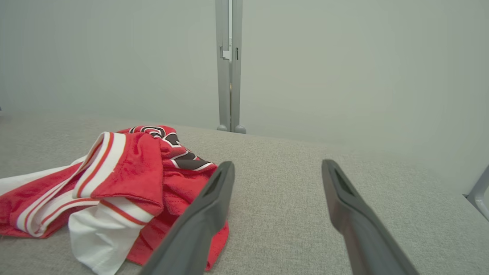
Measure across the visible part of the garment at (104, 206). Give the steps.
Real size ≈ 19.0 cm
Edge pixels: (33, 236), (210, 162)
Size in the image = √((210 − 33)² + (236 − 162)²) = 192 px
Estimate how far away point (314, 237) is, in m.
0.25
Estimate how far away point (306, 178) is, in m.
0.34
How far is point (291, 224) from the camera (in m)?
0.26
